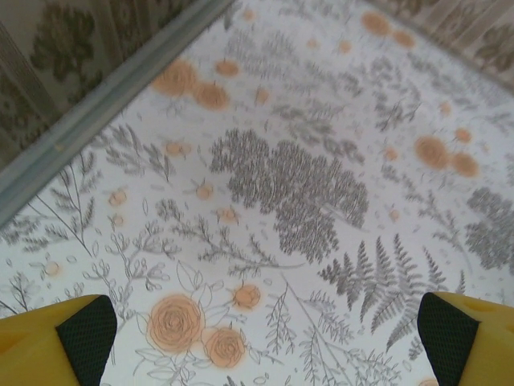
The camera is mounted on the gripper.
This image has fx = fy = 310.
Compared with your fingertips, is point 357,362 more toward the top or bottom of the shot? bottom
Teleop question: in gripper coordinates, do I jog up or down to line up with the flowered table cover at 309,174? down
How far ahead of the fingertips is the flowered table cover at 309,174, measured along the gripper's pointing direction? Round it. 20 centimetres
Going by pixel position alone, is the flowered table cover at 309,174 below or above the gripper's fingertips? above
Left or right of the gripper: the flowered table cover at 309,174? right
